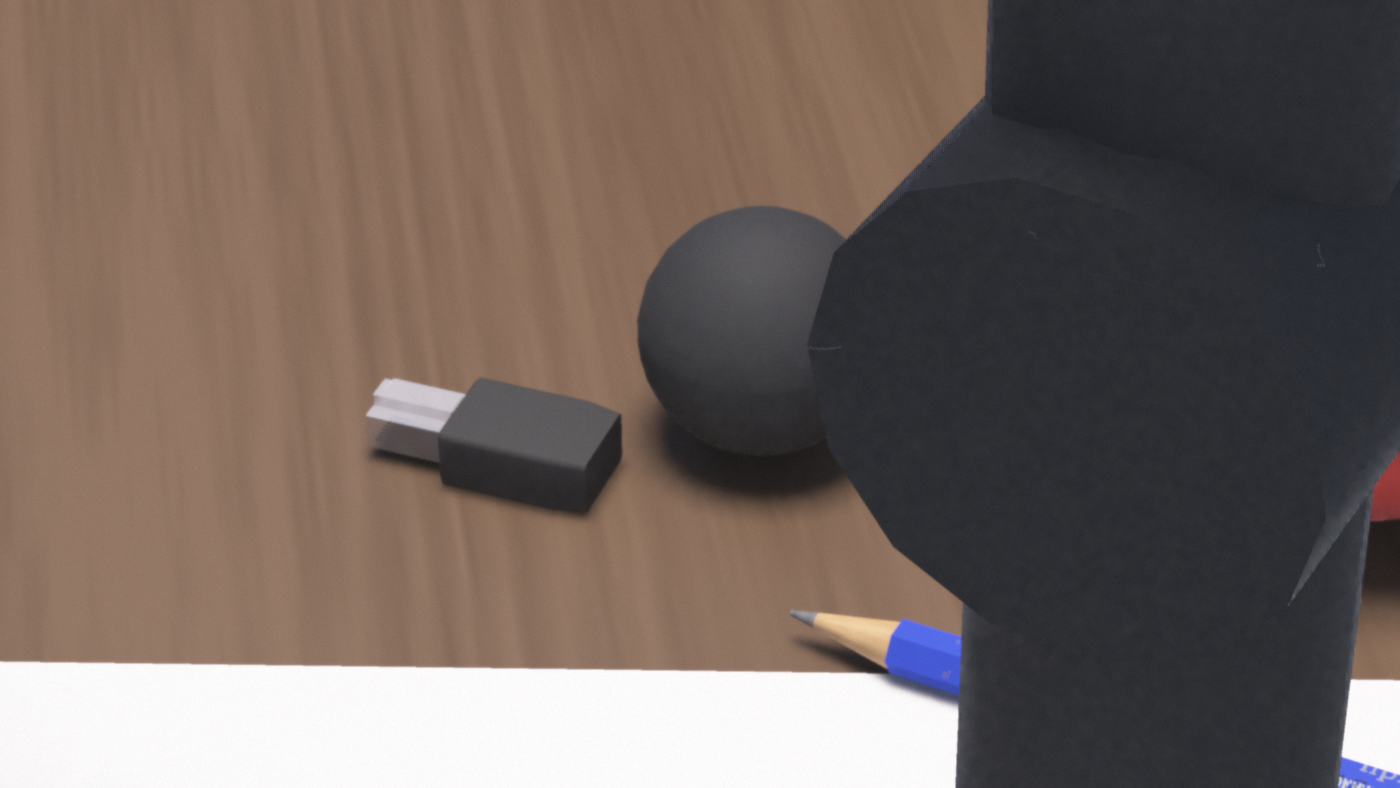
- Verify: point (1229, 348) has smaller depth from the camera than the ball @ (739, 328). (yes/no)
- yes
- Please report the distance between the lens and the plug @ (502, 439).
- 26.8 inches
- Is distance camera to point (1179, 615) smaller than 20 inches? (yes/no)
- yes
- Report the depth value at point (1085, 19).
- 16.3 inches
